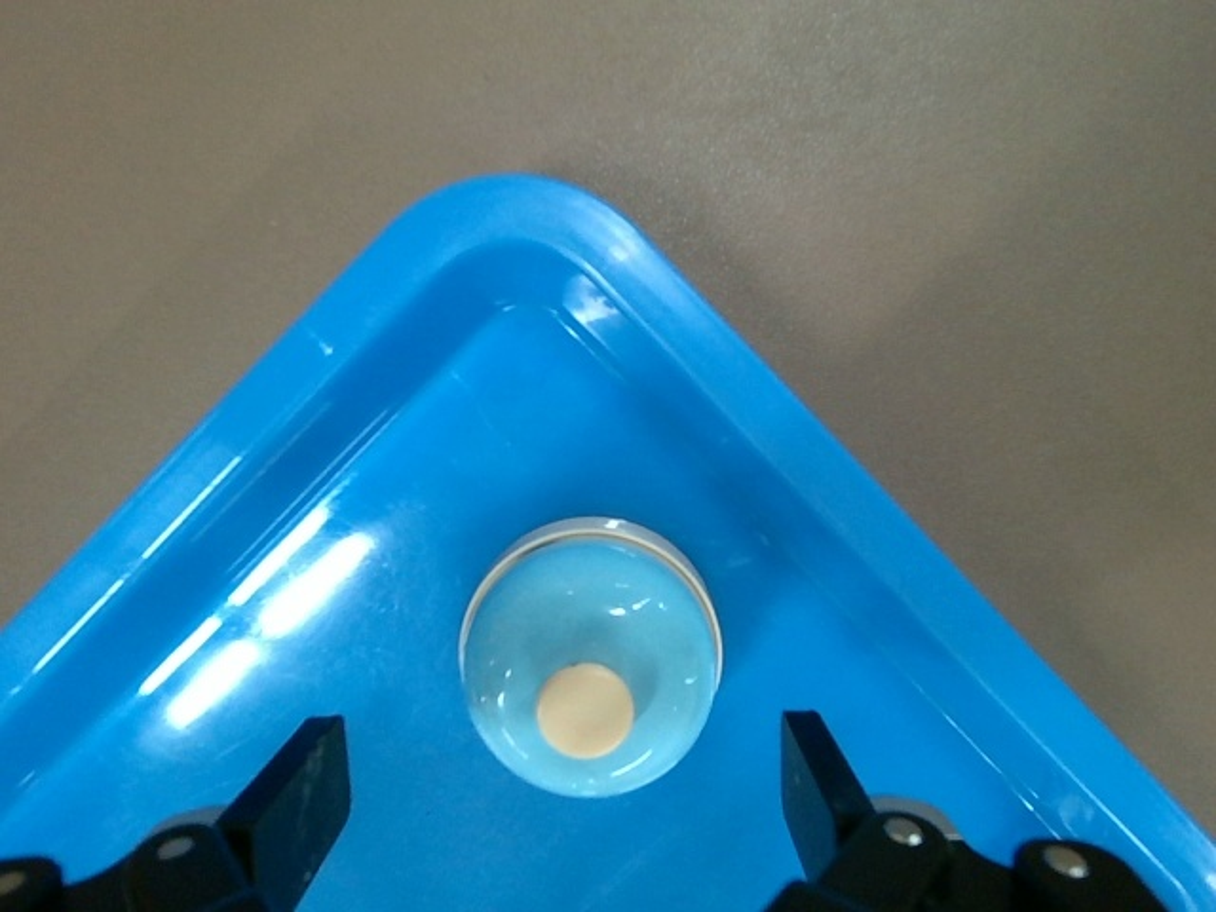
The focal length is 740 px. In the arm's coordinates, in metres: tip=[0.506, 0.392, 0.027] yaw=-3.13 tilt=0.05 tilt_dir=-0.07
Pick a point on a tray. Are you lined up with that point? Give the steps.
Tray: pixel (508, 371)
Going straight down, the gripper lands at: (563, 726)
Gap right in the picture ≈ -0.015 m
Gap up in the picture ≈ 0.079 m
Picture right, in the arm's axes = (cos(yaw), sin(yaw)) = (cos(-3.13), sin(-3.13)) = (-1.000, -0.012)
Picture up, in the arm's axes = (-sin(yaw), cos(yaw)) = (0.012, -1.000)
Move = gap right × picture right + gap up × picture up = -0.015 × (-1.000, -0.012) + 0.079 × (0.012, -1.000) = (0.016, -0.079) m
Target = tip + move = (0.506, 0.392) + (0.016, -0.079) = (0.522, 0.313) m
Distance to move = √(0.016² + (-0.079)²) = 0.081 m
Lined up (within 0.02 m)? 0.081 ≥ 0.02, so no
